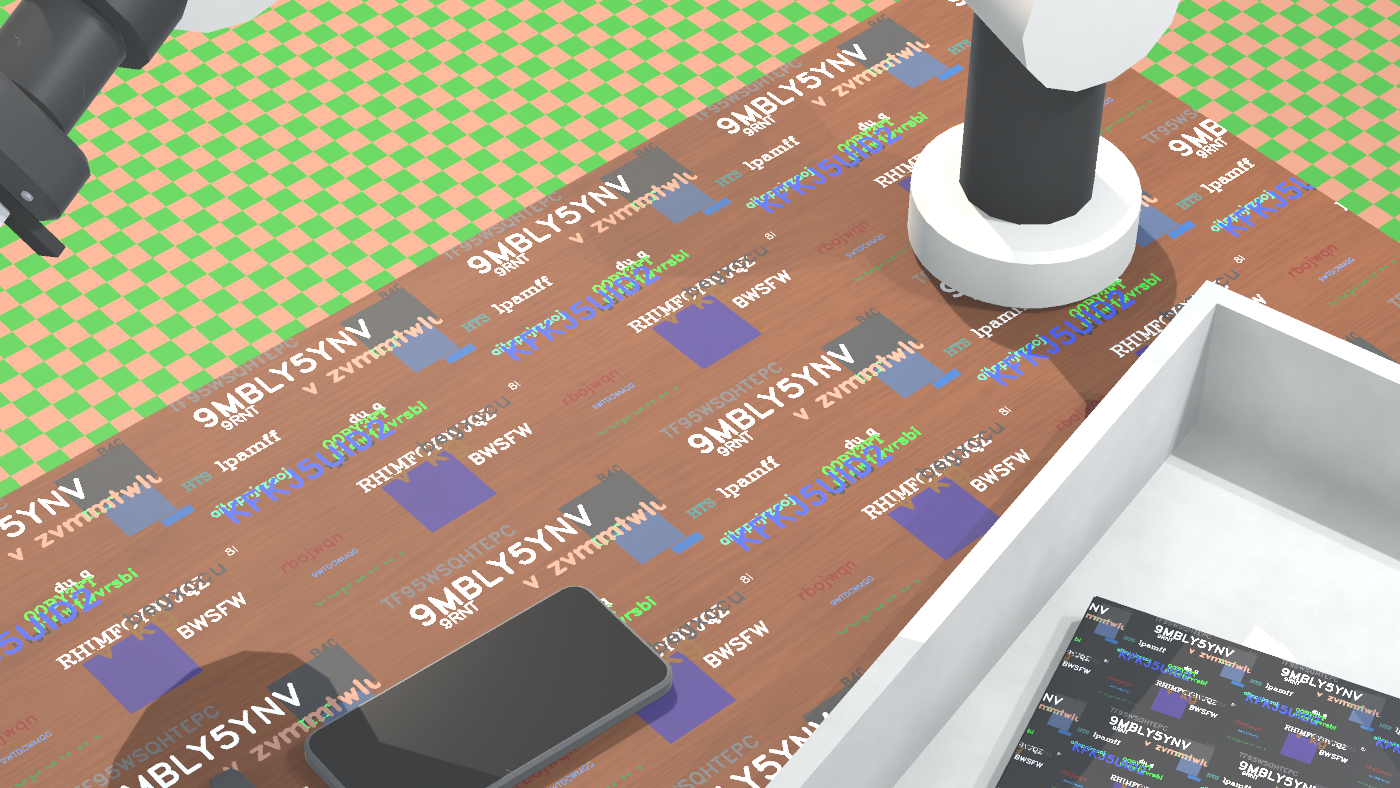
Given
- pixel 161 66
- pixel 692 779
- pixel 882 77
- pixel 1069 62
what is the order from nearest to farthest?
pixel 692 779 < pixel 1069 62 < pixel 882 77 < pixel 161 66

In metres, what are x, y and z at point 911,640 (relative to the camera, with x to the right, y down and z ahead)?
(0.082, 0.096, 1.314)

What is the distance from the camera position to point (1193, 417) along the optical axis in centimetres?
149.7

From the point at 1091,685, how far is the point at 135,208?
1316 mm

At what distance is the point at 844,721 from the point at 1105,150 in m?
0.41

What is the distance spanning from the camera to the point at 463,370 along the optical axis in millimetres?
1528

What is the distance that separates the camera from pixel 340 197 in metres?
2.54

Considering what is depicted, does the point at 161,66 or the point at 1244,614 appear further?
the point at 161,66

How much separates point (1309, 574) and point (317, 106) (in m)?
1.33

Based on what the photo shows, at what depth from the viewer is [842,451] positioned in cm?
149.4

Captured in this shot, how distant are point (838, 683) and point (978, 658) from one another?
6.0 cm

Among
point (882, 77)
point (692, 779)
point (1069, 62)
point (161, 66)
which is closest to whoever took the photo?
point (692, 779)

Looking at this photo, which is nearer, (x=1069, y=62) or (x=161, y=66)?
(x=1069, y=62)

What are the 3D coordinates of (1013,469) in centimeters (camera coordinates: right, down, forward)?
(13.8, 3.3, 148.7)

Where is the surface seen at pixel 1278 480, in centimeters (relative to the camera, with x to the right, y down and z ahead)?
(25.3, 3.8, 148.0)

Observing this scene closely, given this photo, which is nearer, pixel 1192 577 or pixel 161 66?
pixel 1192 577

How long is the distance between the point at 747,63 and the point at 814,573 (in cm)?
126.6

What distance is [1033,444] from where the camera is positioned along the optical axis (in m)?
1.50

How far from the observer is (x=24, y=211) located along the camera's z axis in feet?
4.35

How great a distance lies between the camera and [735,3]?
8.912 ft

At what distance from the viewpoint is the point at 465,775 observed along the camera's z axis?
1.35m

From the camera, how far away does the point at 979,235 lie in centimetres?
154.5

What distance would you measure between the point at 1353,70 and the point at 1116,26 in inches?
49.19
